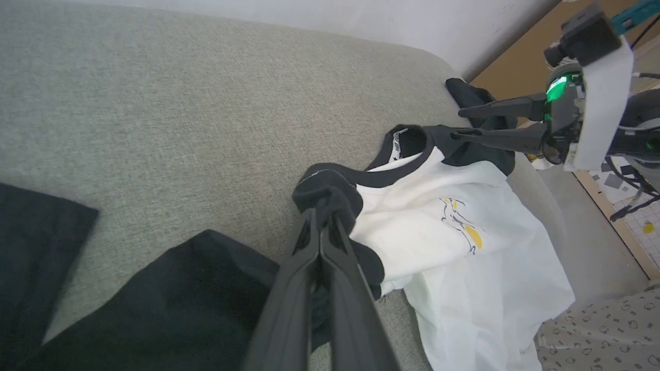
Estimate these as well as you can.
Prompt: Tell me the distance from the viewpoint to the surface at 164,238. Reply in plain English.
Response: The picture puts the surface at 164,238 at a depth of 6 in.

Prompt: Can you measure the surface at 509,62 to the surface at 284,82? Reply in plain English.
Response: The estimated distance from the surface at 284,82 to the surface at 509,62 is 39 in.

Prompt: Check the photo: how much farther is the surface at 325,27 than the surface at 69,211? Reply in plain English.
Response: Along the depth axis, the surface at 325,27 lies beyond the surface at 69,211 by 15 in.

